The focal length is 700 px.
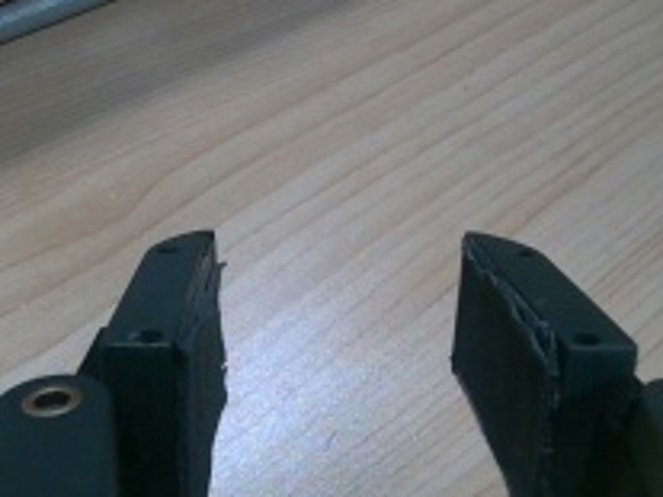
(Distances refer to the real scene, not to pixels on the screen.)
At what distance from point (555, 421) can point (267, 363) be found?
96mm

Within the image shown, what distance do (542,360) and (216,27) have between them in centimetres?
18.5

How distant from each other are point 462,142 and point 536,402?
149 mm

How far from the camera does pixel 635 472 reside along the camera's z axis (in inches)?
2.93

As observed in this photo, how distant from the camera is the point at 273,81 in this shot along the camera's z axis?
0.223 meters

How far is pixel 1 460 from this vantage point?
0.209 ft

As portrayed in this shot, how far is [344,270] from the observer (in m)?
0.186

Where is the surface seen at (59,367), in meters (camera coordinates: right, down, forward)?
(-0.063, 0.027, 0.156)

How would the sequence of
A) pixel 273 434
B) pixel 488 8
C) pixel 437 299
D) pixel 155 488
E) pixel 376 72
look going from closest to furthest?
pixel 155 488 < pixel 273 434 < pixel 437 299 < pixel 376 72 < pixel 488 8

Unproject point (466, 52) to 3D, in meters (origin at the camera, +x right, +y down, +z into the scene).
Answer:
(0.046, -0.067, 0.247)

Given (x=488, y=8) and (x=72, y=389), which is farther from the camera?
(x=488, y=8)

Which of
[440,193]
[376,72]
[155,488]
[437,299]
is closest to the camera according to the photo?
[155,488]

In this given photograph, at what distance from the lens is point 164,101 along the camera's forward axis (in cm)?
21.1

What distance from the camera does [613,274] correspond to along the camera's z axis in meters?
0.201

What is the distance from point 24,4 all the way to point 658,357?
209 millimetres

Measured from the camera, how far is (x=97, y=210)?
0.183 metres

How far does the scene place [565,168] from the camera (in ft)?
0.731

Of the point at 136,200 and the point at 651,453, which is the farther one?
the point at 136,200

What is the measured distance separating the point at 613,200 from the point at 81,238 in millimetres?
156

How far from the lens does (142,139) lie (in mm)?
200

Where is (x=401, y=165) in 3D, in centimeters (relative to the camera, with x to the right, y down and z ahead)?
(2.1, -2.4, 21.2)

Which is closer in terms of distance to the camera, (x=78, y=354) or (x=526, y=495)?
(x=526, y=495)

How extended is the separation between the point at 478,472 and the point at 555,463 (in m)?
0.083
